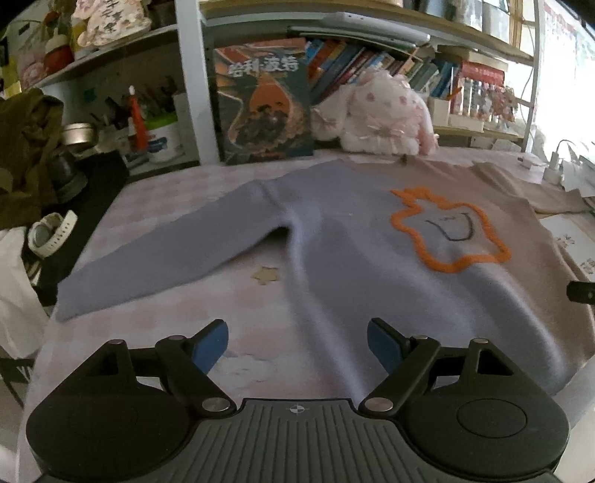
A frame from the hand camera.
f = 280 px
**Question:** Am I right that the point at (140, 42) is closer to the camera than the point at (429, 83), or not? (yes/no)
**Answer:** yes

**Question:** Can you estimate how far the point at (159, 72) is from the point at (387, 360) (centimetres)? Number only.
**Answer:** 79.2

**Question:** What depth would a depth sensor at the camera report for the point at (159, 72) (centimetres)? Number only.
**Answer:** 54.4

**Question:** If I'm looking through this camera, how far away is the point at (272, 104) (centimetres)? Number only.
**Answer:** 44.4

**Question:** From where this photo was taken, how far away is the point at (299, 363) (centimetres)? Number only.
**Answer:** 19.8

